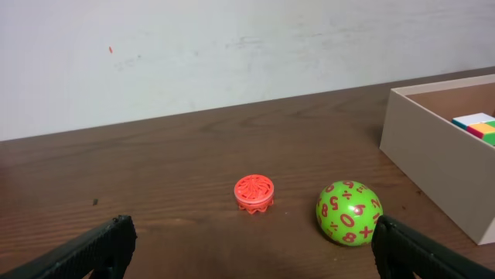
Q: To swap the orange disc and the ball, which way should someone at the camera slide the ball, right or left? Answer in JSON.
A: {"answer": "left"}
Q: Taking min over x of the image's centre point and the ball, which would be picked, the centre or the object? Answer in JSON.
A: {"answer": "the centre"}
